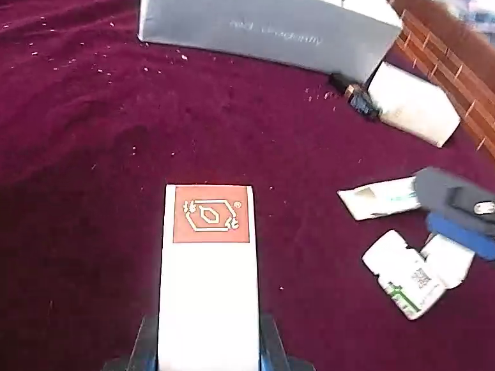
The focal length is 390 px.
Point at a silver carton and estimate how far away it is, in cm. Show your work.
Location: (207, 309)
Edge pixels: (157, 343), (259, 343)
Apparent span = 259 - 157 = 102 px
Actual span ≈ 2.5 cm
Depth = focal length * actual span / apparent span = 390 * 2.5 / 102 = 9.6 cm
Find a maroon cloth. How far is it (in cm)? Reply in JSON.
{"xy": [49, 130], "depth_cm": 25.9}
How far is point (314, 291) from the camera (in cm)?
23.1
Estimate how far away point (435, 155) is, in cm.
38.6
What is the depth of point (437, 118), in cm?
37.9
